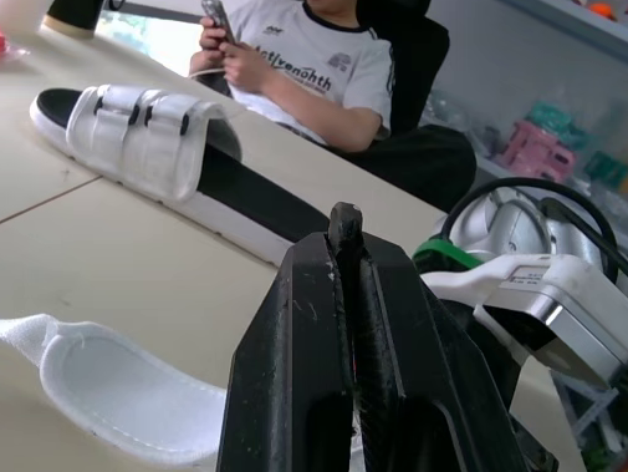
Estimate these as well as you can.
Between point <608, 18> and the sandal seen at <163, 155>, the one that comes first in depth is the sandal seen at <163, 155>.
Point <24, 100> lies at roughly 398mm from the camera.
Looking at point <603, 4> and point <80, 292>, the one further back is point <603, 4>.
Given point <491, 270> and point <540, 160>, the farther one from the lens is point <540, 160>.
